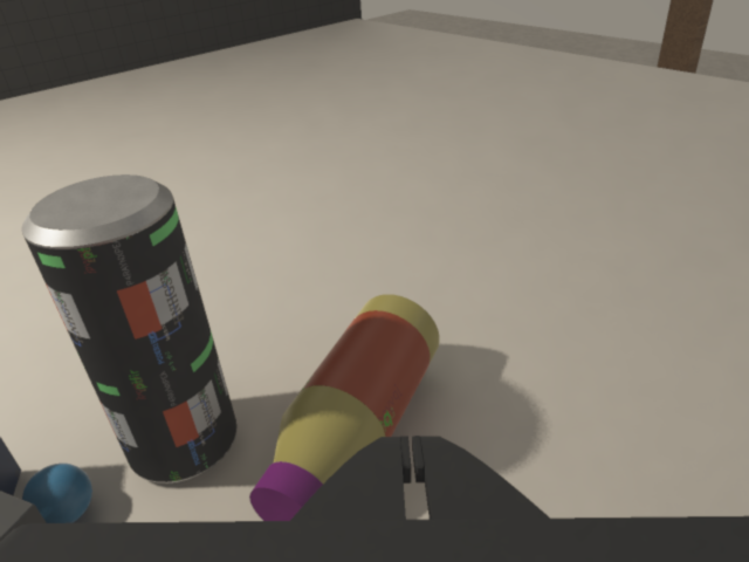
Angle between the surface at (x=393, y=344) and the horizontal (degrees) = 31
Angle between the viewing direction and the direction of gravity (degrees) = 56
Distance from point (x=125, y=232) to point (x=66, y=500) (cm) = 12.4
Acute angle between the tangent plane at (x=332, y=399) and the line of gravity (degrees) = 83
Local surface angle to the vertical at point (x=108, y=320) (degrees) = 0
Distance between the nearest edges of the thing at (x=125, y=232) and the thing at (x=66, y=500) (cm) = 1.7
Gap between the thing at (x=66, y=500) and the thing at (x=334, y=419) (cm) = 7.7
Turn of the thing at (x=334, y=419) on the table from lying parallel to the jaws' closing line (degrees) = 66
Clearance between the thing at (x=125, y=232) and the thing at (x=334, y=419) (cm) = 2.9
